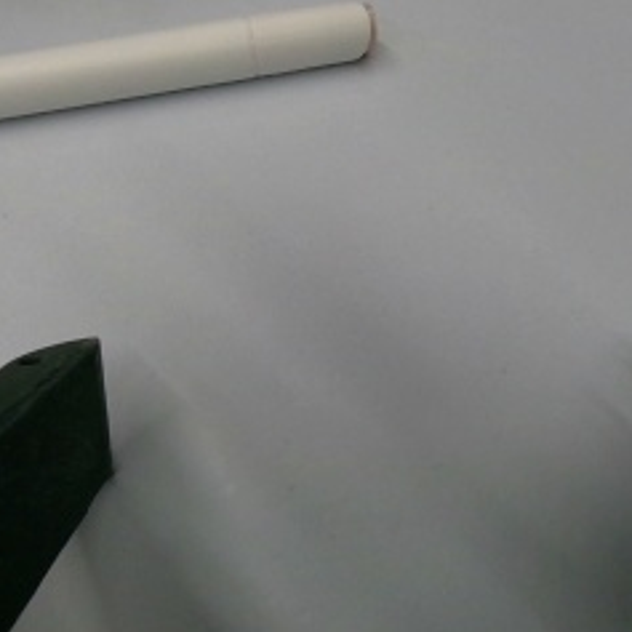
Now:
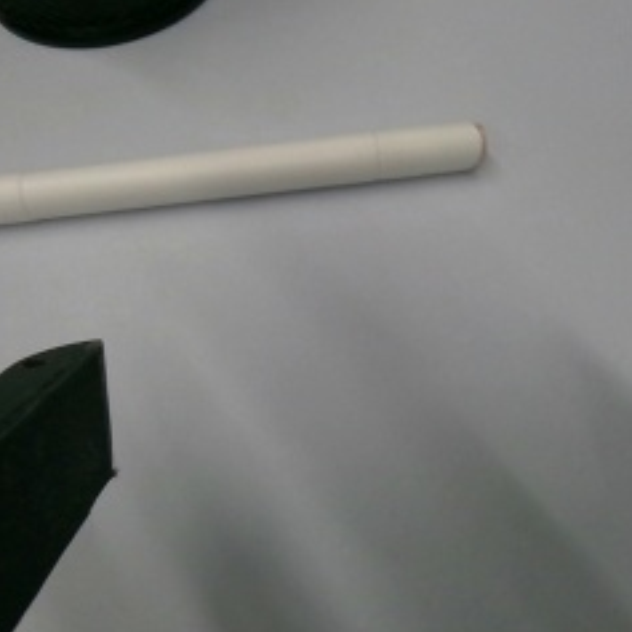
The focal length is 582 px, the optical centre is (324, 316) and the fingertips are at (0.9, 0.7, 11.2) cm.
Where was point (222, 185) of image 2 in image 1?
[71, 91]
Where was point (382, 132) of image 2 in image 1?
[256, 15]
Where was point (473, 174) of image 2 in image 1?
[363, 65]
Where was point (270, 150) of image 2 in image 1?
[125, 46]
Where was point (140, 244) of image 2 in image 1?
out of view
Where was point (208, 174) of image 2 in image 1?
[51, 78]
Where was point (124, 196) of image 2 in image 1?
out of view
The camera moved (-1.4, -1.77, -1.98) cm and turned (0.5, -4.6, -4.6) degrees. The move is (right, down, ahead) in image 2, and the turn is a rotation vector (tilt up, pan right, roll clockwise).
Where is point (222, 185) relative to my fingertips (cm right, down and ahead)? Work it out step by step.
Match in image 1: (71, 91)
Lens distortion: small
With the camera's turn undone = (71, 91) rotated by (-0.5, 4.6, 4.6) degrees = (143, 86)
Shift in y = 86 - 185 = -99 px
Pixels from centre = 86 - 316 = -230 px
Depth = (focal length * move down - pixels from centre * move ahead) / shift = (582 * (-1.77) - (-230) * (-1.98)) / (-99) = (-1030.14 - 455.4) / (-99) = -1485.54 / (-99) = 15.0 cm
Right of the camera = (x - centre x) * depth / focal length = (222 - 324) * 15.0 / 582 = -2.6 cm
Down from the camera = (y - centre y) * depth / focal length = (185 - 316) * 15.0 / 582 = -3.4 cm
From the fingertips = (right, down, depth) - fingertips = (-2.6, -3.4, 15.0) - (0.9, 0.7, 11.2) = (-3.5, -4.1, 3.8) cm
Would closing now pinch that exact spot? no
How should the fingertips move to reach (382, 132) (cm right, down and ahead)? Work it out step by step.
Match in image 1: (256, 15)
Lens distortion: small
With the camera's turn undone = (256, 15) rotated by (-0.5, 4.6, 4.6) degrees = (327, 20)
Shift in y = 20 - 132 = -112 px
Pixels from centre = 20 - 316 = -296 px
Depth = (focal length * move down - pixels from centre * move ahead) / shift = (582 * (-1.77) - (-296) * (-1.98)) / (-112) = (-1030.14 - 586.08) / (-112) = -1616.22 / (-112) = 14.4 cm
Right of the camera = (x - centre x) * depth / focal length = (382 - 324) * 14.4 / 582 = 1.4 cm
Down from the camera = (y - centre y) * depth / focal length = (132 - 316) * 14.4 / 582 = -4.6 cm
From the fingertips = (right, down, depth) - fingertips = (1.4, -4.6, 14.4) - (0.9, 0.7, 11.2) = (0.5, -5.3, 3.2) cm
Would closing now pinch that exact spot? no
